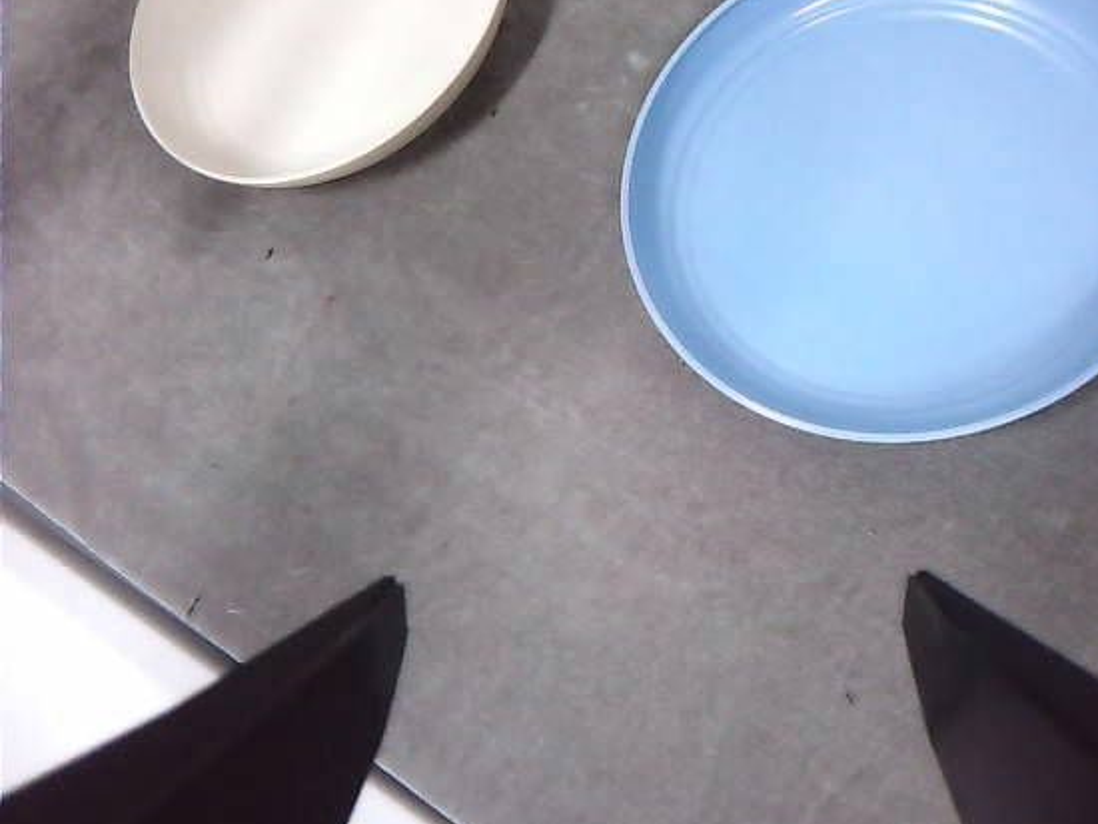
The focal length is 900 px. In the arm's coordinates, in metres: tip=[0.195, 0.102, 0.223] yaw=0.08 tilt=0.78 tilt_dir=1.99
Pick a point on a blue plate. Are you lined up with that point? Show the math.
Blue plate: at (915, 180)
Where the gripper would land if lowered vertically: (834, 674)
Offset right in the picture ≈ 0.041 m
Offset up in the picture ≈ 0.177 m
Picture right, in the arm's axes = (cos(yaw), sin(yaw)) = (cos(0.08), sin(0.08)) = (0.997, 0.080)
Picture up, in the arm's axes = (-sin(yaw), cos(yaw)) = (-0.080, 0.997)
Move = offset right × picture right + offset up × picture up = 0.041 × (0.997, 0.080) + 0.177 × (-0.080, 0.997) = (0.027, 0.180) m
New position = tip + move = (0.195, 0.102) + (0.027, 0.180) = (0.222, 0.282) m
Distance to move = √(0.027² + 0.180²) = 0.182 m
Lined up (within 0.02 m)? 0.182 ≥ 0.02, so no
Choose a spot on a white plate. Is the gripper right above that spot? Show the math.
White plate: at (304, 40)
Where the gripper would land if lowered vertically: (834, 674)
Offset right in the picture ≈ -0.235 m
Offset up in the picture ≈ 0.293 m
Picture right, in the arm's axes = (cos(yaw), sin(yaw)) = (cos(0.08), sin(0.08)) = (0.997, 0.080)
Picture up, in the arm's axes = (-sin(yaw), cos(yaw)) = (-0.080, 0.997)
Move = offset right × picture right + offset up × picture up = -0.235 × (0.997, 0.080) + 0.293 × (-0.080, 0.997) = (-0.258, 0.273) m
New position = tip + move = (0.195, 0.102) + (-0.258, 0.273) = (-0.063, 0.375) m
Distance to move = √((-0.258)² + 0.273²) = 0.376 m
Lined up (within 0.02 m)? 0.376 ≥ 0.02, so no
